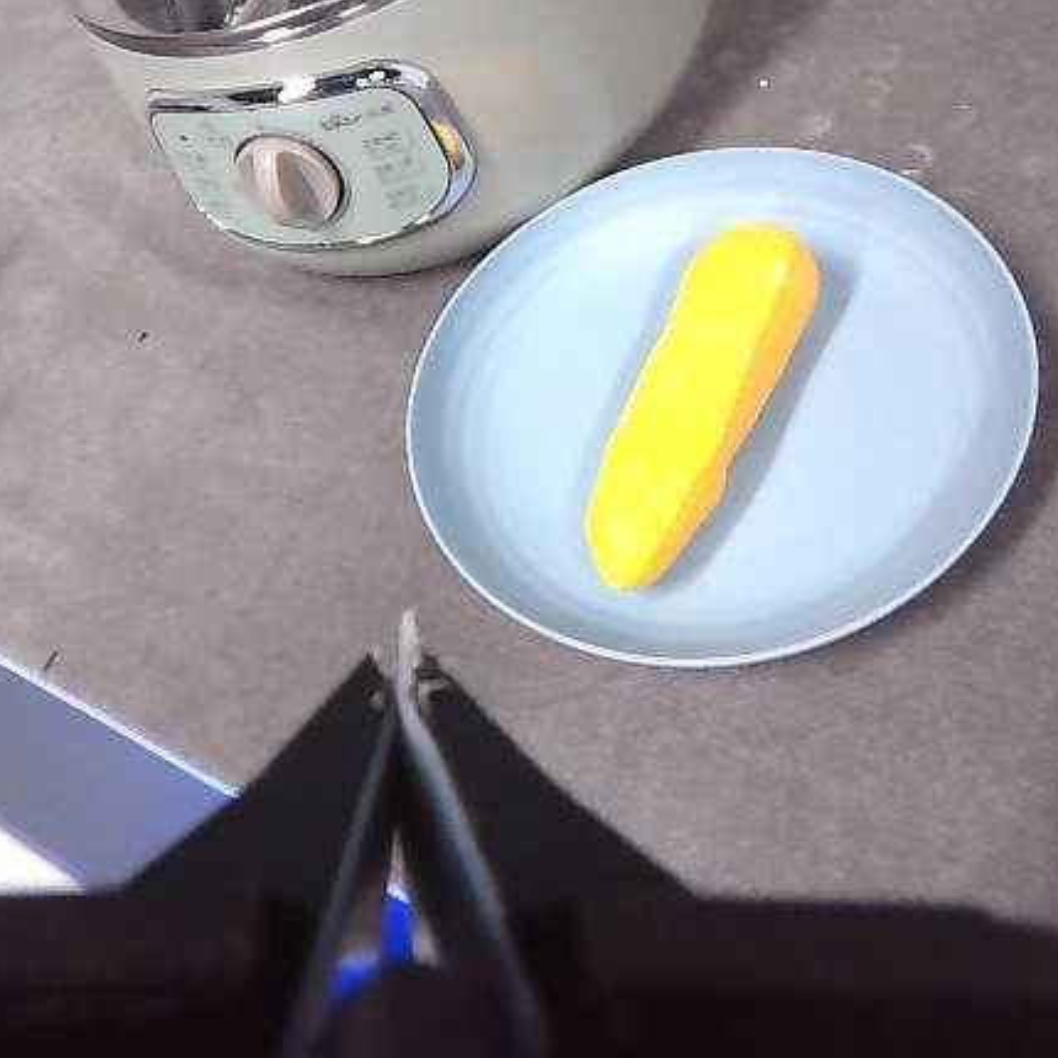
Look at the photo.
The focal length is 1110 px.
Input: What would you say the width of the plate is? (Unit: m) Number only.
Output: 0.200
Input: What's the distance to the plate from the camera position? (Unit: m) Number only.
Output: 0.340
